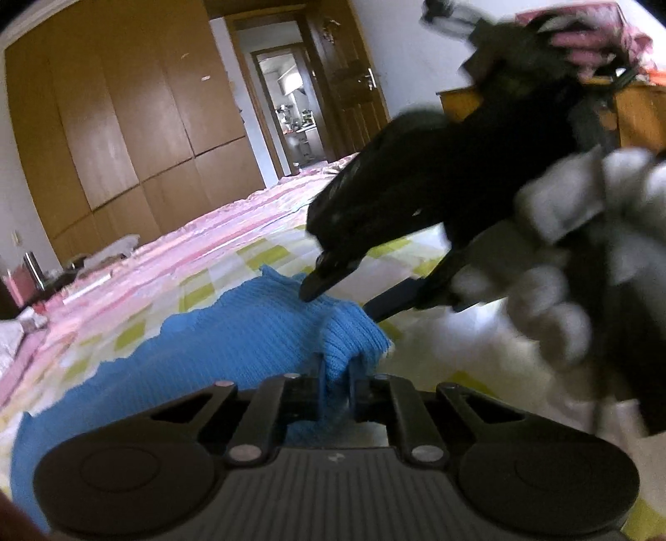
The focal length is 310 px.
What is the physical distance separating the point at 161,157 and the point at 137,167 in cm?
18.5

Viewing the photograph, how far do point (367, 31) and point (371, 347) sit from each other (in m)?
2.722

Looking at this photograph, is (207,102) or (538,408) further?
(207,102)

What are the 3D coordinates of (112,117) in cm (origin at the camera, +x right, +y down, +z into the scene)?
(-153.0, -117.8, 148.2)

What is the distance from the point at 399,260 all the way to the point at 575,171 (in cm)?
24.7

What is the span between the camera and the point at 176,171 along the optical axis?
73.10 inches

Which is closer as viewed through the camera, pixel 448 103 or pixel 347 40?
pixel 448 103

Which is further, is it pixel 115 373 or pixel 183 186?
pixel 183 186

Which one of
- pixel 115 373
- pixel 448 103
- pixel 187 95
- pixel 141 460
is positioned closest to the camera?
pixel 141 460

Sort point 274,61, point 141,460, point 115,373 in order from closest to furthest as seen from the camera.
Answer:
1. point 141,460
2. point 115,373
3. point 274,61

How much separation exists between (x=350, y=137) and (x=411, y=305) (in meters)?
3.066

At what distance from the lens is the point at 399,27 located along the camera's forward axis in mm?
1660

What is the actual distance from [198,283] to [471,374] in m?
0.410

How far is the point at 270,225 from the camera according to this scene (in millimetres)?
623

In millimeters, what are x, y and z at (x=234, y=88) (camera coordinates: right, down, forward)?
(-774, -1548, 1958)

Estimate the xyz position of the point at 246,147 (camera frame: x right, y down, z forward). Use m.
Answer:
(-0.650, -1.035, 2.052)

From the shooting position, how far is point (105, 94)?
1.384 meters

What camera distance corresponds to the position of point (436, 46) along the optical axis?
157.1cm

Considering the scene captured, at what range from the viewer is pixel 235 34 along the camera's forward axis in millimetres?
2073

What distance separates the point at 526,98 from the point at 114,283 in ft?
3.103

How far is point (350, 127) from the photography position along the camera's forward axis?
273.9 centimetres

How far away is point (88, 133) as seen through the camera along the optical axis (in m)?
1.429

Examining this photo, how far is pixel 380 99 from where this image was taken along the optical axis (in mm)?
2163
